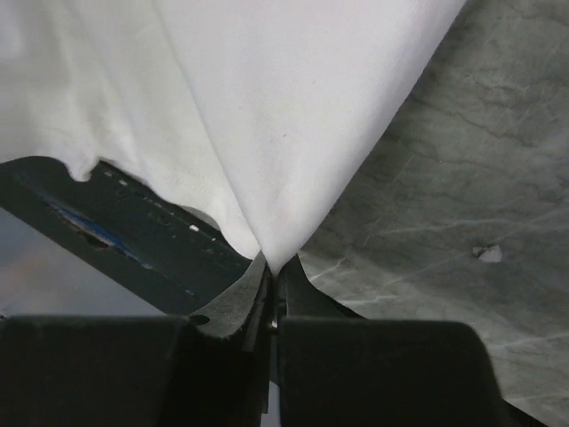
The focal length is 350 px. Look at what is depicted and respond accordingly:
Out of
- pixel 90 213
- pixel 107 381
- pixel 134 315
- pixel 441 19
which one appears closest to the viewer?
pixel 107 381

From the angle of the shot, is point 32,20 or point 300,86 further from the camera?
point 32,20

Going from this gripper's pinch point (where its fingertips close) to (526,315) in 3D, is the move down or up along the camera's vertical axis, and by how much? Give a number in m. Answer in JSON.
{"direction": "down", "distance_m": 0.023}

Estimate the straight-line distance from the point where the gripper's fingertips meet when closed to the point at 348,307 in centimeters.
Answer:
5.9

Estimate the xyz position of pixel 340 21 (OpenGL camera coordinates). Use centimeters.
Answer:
(1.4, 5.7, -10.3)

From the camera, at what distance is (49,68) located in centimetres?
16.8

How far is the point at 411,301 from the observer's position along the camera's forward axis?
163 millimetres

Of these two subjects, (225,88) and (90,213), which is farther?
(90,213)

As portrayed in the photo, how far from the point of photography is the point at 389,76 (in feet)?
0.338

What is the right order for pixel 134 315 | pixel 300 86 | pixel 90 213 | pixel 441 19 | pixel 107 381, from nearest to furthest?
pixel 107 381 → pixel 441 19 → pixel 300 86 → pixel 90 213 → pixel 134 315

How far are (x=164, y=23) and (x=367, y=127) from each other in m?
0.085

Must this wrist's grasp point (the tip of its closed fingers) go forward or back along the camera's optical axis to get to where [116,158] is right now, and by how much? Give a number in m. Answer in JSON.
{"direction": "forward", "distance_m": 0.043}

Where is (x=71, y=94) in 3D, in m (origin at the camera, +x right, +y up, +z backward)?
(-0.112, 0.059, -0.175)

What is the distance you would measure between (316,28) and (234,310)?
0.086 meters

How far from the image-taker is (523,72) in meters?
0.095

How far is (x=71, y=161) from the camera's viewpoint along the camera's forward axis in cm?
20.2

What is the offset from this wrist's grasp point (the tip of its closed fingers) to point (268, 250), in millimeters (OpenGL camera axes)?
(-3, 4, 17)

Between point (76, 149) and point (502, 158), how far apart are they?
208mm

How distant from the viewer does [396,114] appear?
11.7cm

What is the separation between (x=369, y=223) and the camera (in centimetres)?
14.7

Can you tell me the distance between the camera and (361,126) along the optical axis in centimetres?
11.3

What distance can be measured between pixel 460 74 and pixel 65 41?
16.6cm

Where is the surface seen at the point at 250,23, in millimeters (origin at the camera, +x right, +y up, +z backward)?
(-14, 62, -115)

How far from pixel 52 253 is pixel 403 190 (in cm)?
31.9

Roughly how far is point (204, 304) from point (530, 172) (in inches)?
8.12

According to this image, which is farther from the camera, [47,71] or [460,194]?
[47,71]

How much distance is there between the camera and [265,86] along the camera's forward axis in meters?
0.122
